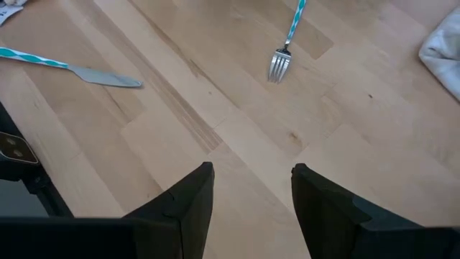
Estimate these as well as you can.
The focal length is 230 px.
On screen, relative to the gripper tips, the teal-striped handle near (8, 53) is higher.
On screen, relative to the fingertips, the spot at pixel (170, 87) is higher.
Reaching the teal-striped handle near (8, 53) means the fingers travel 12.6 inches to the left, 1.7 inches up and 9.5 inches forward.
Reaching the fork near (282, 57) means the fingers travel 2.4 inches to the right, 1.5 inches up and 9.7 inches forward.
